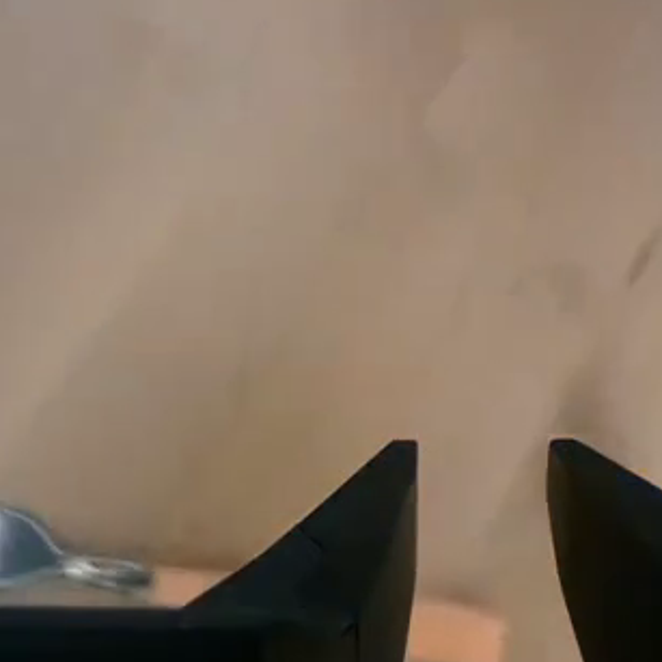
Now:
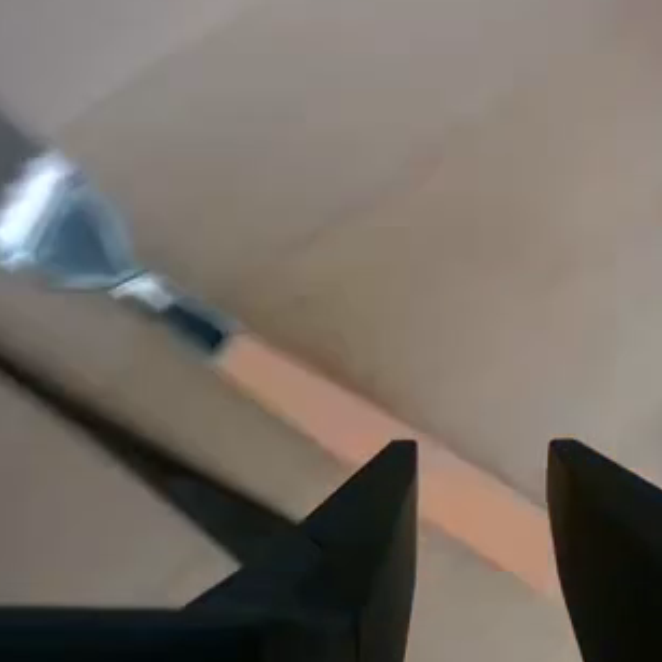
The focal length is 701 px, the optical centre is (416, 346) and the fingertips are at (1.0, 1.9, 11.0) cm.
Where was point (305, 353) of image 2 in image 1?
[213, 561]
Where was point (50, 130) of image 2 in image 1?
out of view
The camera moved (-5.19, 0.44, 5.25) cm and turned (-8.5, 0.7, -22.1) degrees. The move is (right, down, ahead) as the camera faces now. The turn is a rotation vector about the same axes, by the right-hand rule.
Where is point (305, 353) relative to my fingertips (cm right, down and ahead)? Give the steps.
Match in image 1: (213, 561)
Lens distortion: small
Corrected for the turn = (213, 561) rotated by (8.5, -0.7, 22.1) degrees = (164, 364)
Shift in x = 164 - 305 = -141 px
Pixels from centre = 164 - 416 = -252 px
Depth = (focal length * move right - pixels from centre * move ahead) / shift = (701 * (-5.19) - (-252) * 5.25) / (-141) = (-3638.19 - (-1323)) / (-141) = -2315.19 / (-141) = 16.4 cm
Right of the camera = (x - centre x) * depth / focal length = (305 - 416) * 16.4 / 701 = -2.6 cm
Down from the camera = (y - centre y) * depth / focal length = (353 - 346) * 16.4 / 701 = 0.2 cm
From the fingertips = (right, down, depth) - fingertips = (-2.6, 0.2, 16.4) - (1.0, 1.9, 11.0) = (-3.6, -1.7, 5.4) cm
Would the fingertips close on that exact spot? no
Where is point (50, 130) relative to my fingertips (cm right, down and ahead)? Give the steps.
Match in image 1: out of view, so can't triangulate
Estimated depth ~ 13.6 cm
Right of the camera = (x - centre x) * depth / focal length = (50 - 416) * 13.6 / 701 = -7.1 cm
Down from the camera = (y - centre y) * depth / focal length = (130 - 346) * 13.6 / 701 = -4.2 cm
From the fingertips = (right, down, depth) - fingertips = (-7.1, -4.2, 13.6) - (1.0, 1.9, 11.0) = (-8.1, -6.1, 2.6) cm
Would the fingertips close on that exact spot? no
